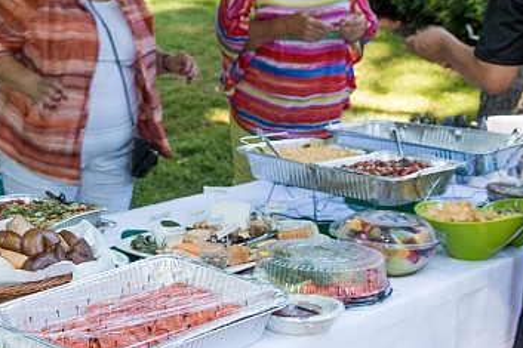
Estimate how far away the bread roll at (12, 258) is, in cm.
215.4
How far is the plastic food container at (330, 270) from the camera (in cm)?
212.9
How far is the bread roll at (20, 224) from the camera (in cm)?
230.1
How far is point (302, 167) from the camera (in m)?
2.795
